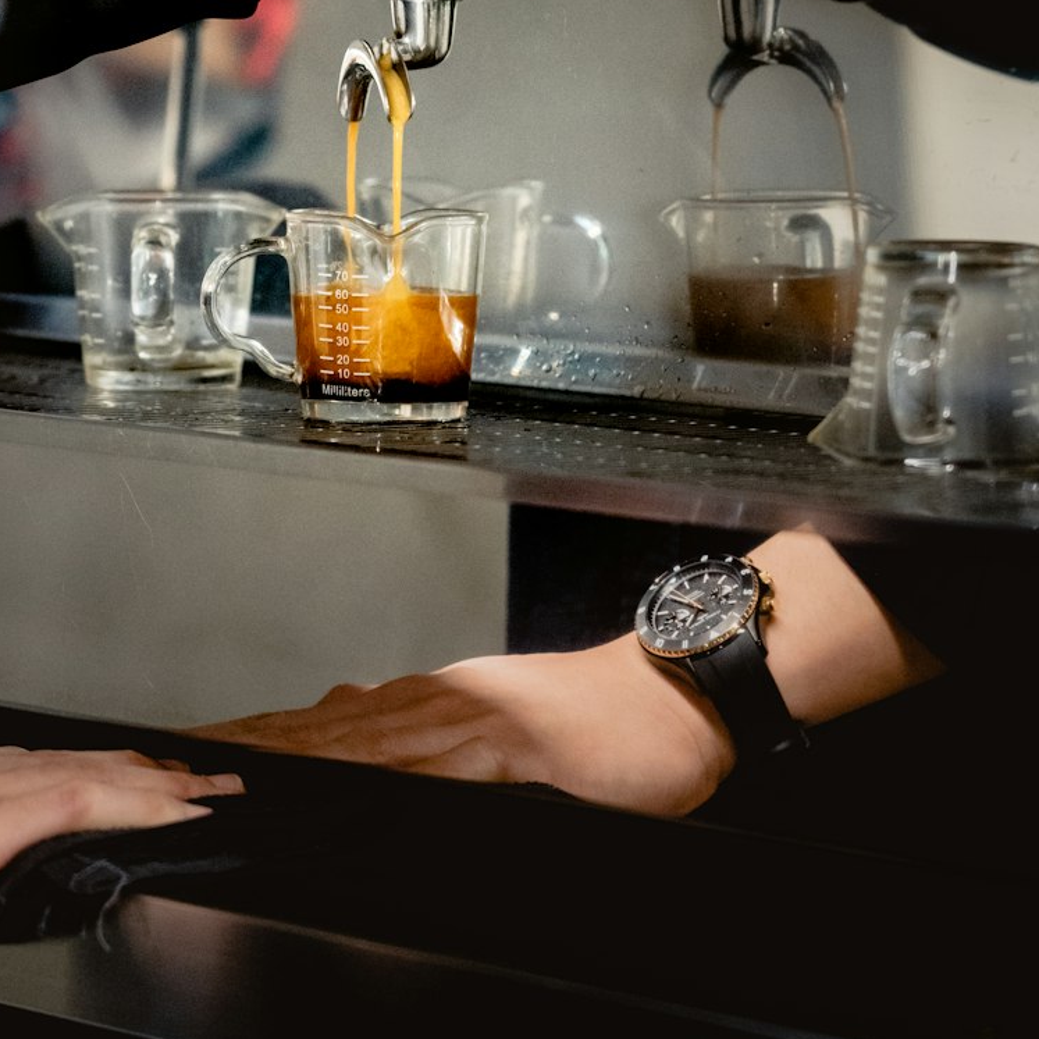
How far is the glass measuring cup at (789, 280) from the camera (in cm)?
122.1
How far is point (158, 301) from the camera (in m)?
1.28
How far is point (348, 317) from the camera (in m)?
1.19
